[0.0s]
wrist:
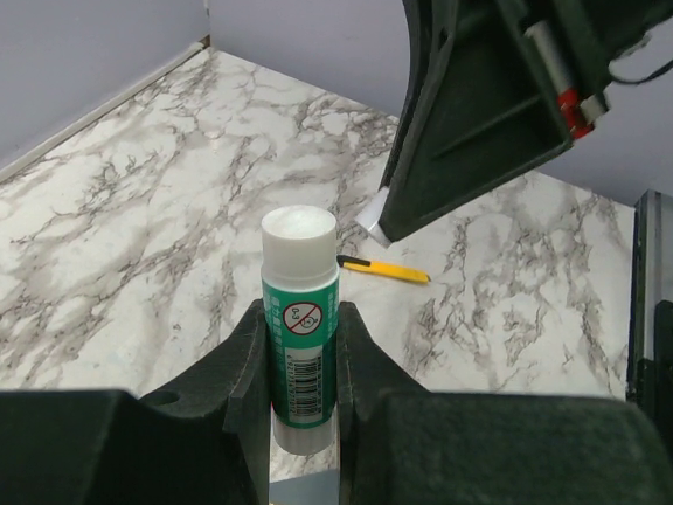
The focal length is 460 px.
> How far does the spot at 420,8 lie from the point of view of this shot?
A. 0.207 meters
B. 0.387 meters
A.
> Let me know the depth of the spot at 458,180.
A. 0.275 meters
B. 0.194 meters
B.
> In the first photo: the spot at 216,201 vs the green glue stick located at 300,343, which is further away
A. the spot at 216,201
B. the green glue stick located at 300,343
A.
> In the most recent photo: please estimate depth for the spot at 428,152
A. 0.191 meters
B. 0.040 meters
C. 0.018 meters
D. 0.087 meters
A.
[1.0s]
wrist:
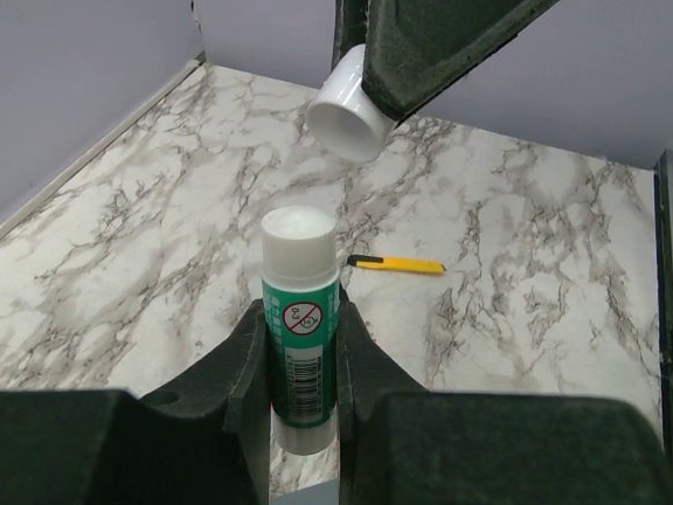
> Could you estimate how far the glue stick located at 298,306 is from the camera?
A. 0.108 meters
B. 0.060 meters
A.
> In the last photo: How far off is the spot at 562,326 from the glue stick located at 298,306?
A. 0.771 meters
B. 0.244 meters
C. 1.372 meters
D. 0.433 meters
D.
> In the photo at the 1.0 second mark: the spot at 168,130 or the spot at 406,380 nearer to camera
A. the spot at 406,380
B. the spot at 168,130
A.
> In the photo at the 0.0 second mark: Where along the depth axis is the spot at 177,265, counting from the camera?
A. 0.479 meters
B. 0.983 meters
A.
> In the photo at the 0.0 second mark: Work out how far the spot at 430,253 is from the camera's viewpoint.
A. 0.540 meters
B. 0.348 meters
A.
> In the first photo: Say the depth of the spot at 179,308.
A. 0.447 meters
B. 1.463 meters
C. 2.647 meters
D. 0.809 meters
A.
